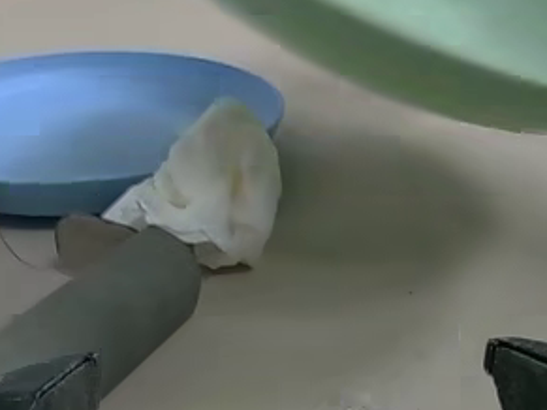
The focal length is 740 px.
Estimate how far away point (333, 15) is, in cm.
18.6
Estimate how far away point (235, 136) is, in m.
0.255
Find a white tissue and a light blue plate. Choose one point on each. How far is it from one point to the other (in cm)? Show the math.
White tissue: at (213, 192), depth ≈ 25.4 cm
Light blue plate: at (66, 126), depth ≈ 38.5 cm
Offset in the image plane ≈ 9.3 cm
Depth offset = 38.5 − 25.4 = 13.1 cm
Straight-line distance = √(offset in the image plane² + depth offset²) = √(9.3² + 13.1²) = 16.1 cm
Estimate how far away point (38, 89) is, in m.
0.434
